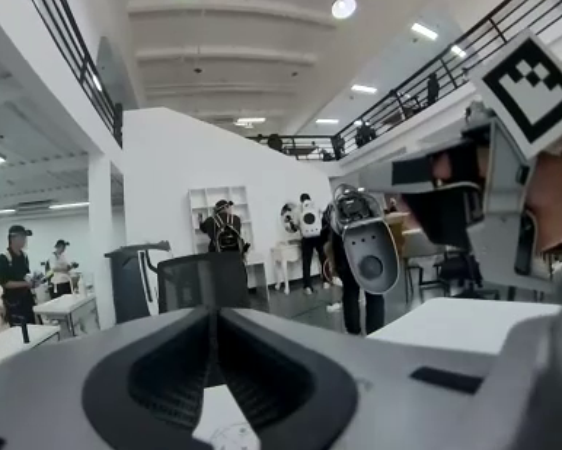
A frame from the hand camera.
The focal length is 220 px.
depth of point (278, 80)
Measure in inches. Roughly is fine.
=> 290 in.
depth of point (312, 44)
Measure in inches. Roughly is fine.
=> 237 in.
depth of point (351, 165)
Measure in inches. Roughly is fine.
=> 265 in.
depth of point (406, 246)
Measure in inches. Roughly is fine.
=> 104 in.
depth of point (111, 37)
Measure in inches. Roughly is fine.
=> 96 in.
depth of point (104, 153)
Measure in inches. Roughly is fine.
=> 89 in.
